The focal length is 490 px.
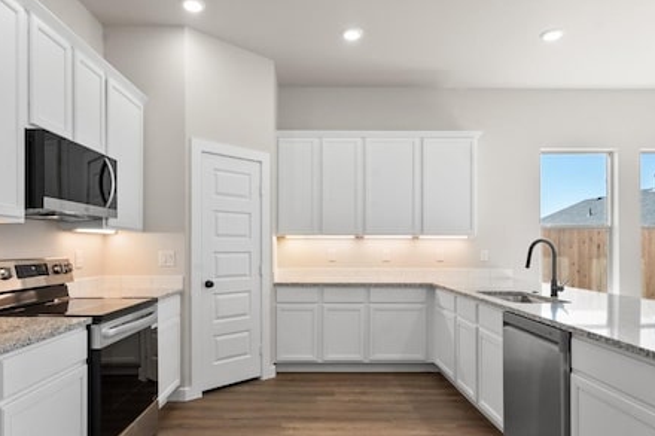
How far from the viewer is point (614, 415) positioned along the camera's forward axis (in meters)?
1.75

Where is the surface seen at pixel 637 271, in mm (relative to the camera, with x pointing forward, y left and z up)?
(5397, -3390, -595)

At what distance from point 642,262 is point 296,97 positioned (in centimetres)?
419

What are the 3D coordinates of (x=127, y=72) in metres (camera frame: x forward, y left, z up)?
(4.07, 1.61, 1.16)

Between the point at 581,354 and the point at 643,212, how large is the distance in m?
4.31

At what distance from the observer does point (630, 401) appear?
1658 millimetres

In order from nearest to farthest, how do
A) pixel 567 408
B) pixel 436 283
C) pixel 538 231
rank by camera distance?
pixel 567 408
pixel 436 283
pixel 538 231

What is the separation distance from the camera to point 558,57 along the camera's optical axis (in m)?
4.72

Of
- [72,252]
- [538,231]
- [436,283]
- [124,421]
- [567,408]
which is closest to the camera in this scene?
[567,408]

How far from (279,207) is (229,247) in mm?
955

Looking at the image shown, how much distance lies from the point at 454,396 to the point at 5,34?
12.3 ft

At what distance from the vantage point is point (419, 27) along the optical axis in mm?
4131

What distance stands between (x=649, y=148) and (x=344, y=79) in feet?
11.3

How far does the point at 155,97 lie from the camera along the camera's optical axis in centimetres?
405

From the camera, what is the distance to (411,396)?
393 centimetres

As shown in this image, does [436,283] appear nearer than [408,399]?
No

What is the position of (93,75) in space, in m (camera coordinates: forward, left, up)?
(3.16, 1.46, 0.88)

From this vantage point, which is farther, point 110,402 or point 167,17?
point 167,17

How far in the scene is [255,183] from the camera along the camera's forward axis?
4506 mm

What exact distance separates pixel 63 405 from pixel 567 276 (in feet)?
16.6

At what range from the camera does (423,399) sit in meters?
3.85

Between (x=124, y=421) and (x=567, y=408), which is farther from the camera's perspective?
(x=124, y=421)

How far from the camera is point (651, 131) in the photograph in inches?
219
